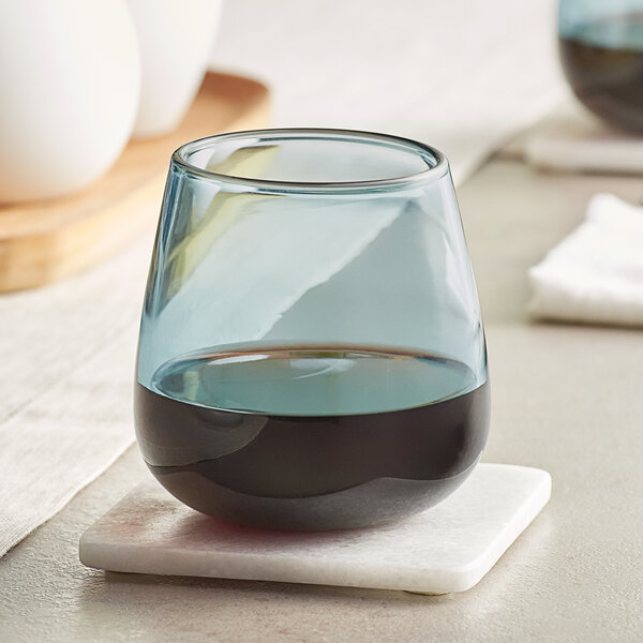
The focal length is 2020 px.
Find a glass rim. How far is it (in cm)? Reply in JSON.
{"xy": [315, 185], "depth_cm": 49.9}
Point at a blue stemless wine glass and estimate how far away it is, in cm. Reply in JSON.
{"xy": [312, 332], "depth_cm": 52.6}
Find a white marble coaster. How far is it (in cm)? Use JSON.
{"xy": [327, 554], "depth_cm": 52.1}
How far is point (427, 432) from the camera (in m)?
0.52
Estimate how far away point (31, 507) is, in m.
0.58
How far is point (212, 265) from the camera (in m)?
0.52
